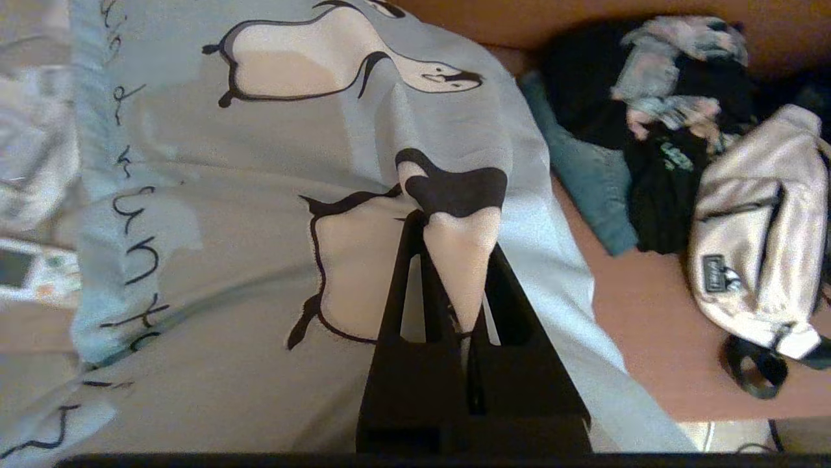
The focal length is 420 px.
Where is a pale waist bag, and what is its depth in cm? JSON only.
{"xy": [757, 239], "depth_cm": 48.7}
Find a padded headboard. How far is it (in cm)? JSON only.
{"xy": [509, 23], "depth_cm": 50.0}
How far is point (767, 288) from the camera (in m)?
0.491
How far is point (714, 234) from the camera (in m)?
0.512
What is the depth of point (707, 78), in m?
0.497
